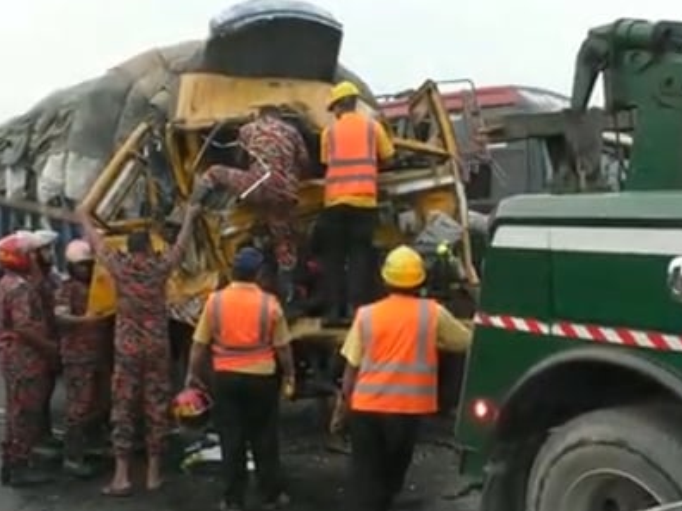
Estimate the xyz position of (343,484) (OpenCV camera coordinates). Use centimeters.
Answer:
(2, 135, 686)

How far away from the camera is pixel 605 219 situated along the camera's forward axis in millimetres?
3606

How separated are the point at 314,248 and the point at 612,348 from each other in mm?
3905

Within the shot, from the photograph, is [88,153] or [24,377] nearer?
[24,377]

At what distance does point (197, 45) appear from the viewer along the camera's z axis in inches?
360

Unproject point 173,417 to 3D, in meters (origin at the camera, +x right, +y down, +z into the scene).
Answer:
(-1.03, 0.99, 7.15)

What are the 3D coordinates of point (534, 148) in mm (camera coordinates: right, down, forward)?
(1445, -796, 8624)

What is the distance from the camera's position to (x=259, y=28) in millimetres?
7853

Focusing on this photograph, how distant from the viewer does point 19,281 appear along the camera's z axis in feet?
23.6

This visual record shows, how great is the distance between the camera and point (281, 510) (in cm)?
637

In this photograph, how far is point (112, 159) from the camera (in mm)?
8157

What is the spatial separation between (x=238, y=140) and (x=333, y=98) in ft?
2.51

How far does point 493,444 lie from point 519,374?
29 centimetres

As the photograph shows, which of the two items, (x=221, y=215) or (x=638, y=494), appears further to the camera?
(x=221, y=215)

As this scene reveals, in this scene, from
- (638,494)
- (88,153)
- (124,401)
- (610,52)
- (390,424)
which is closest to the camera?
(638,494)

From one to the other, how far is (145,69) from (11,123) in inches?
86.4

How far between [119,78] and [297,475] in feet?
12.6

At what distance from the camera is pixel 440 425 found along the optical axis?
817cm

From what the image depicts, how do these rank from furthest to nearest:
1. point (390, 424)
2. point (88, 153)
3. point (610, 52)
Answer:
point (88, 153)
point (390, 424)
point (610, 52)

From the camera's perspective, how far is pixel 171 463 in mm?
7457

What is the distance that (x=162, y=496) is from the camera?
22.2ft

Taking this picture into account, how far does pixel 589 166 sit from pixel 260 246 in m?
2.96
